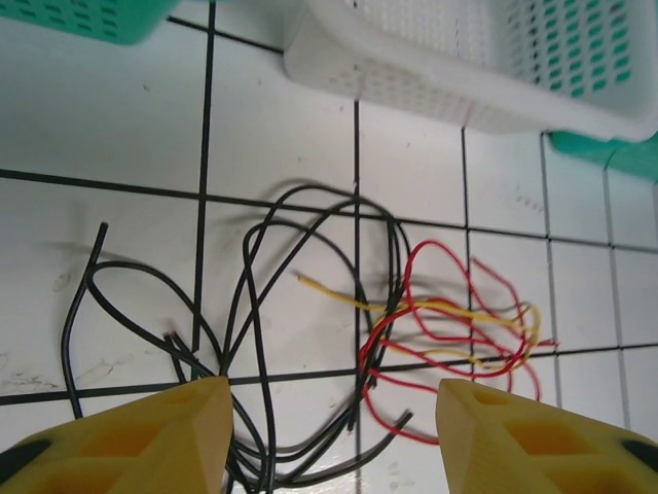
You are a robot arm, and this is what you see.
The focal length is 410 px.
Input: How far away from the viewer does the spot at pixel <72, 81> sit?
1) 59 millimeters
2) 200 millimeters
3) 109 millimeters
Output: 2)
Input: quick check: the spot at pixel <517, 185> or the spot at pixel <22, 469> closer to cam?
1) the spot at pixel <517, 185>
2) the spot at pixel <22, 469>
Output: 2)
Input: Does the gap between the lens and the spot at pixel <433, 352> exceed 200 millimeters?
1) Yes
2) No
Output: 1)
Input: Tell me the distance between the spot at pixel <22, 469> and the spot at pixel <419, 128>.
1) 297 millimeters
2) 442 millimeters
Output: 1)
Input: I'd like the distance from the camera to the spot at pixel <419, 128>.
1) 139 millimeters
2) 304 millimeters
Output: 2)
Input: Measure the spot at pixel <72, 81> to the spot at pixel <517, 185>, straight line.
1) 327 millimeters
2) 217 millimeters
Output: 1)
